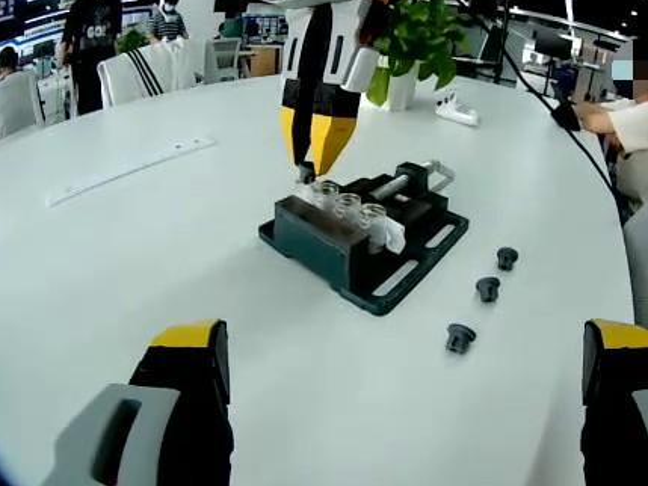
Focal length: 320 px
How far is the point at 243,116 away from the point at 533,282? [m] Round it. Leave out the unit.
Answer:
0.60
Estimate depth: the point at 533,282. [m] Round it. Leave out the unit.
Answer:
0.22
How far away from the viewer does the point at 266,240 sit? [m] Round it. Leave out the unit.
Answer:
0.27
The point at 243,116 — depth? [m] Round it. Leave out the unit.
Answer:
0.61
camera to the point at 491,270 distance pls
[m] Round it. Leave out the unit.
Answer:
0.24
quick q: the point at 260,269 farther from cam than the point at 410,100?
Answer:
no
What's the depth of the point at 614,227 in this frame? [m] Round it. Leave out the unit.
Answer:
0.27
